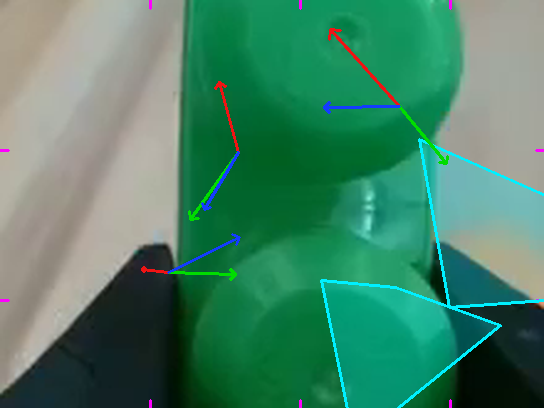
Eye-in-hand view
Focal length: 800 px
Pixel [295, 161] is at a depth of 3.4 in.
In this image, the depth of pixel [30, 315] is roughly 9.9 in.
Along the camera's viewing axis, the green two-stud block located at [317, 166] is 3.4 in out.
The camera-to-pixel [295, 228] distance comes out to 3.7 in.
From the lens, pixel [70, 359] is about 2.9 in away.
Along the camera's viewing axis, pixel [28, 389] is 2.6 in out.
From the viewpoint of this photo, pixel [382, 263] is 3.4 in away.
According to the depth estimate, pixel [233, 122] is 3.5 in from the camera.
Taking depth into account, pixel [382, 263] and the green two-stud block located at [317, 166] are 0.5 in apart.
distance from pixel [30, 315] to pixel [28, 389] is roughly 7.6 in
